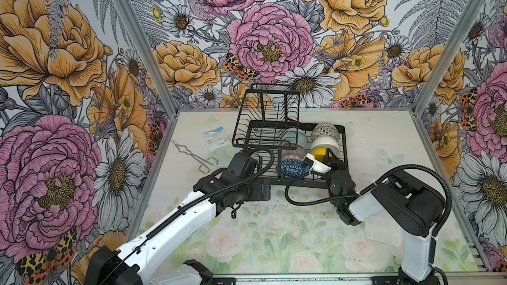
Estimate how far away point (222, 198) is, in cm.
55.8
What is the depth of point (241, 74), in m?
1.12
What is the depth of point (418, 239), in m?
0.55
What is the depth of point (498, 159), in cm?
81.8
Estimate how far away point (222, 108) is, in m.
1.28
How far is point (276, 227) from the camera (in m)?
0.88
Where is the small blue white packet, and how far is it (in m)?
(215, 138), 1.120 m
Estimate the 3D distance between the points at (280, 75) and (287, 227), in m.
0.63
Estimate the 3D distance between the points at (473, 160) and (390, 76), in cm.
46.2
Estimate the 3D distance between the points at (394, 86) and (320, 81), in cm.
34.8
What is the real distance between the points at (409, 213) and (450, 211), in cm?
8.1
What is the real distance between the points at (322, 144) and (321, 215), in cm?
25.7
